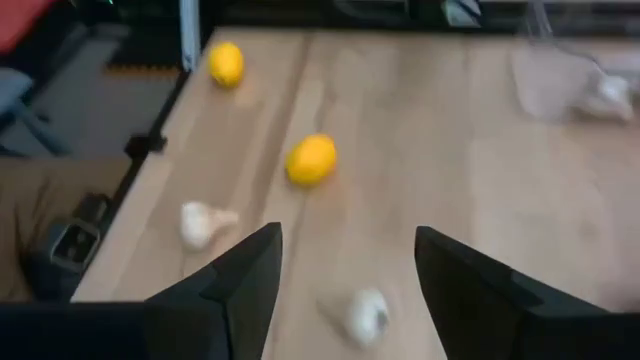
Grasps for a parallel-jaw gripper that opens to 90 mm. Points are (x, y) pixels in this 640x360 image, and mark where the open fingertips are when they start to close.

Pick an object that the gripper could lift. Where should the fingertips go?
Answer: [[181, 248], [224, 205]]

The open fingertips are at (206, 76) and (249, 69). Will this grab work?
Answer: Yes

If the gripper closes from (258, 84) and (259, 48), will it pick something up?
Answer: No

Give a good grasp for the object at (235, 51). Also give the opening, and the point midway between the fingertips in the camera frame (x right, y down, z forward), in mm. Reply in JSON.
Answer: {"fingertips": [[206, 78], [251, 62]], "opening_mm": 72, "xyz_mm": [-144, -170, 497]}

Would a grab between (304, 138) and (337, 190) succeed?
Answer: Yes

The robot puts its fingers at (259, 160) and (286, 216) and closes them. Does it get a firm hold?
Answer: No

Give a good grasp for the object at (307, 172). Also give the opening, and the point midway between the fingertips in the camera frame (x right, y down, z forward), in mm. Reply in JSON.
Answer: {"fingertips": [[276, 173], [347, 155]], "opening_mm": 87, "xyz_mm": [-14, -20, 389]}

